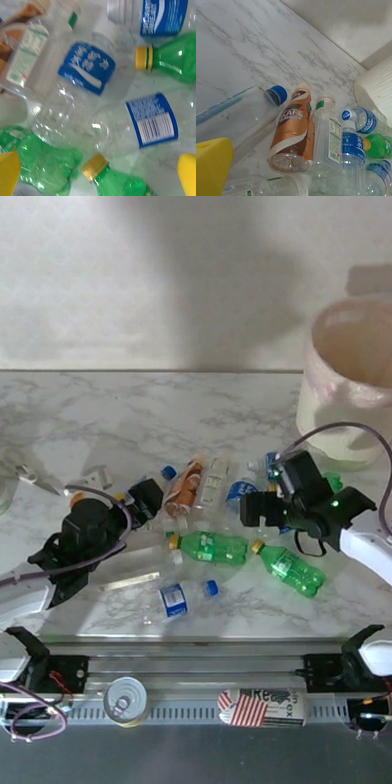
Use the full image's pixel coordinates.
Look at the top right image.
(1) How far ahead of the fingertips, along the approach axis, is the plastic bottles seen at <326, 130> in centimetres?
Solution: Approximately 12.9cm.
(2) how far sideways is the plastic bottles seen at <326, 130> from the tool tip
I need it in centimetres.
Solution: Around 2.1cm to the right.
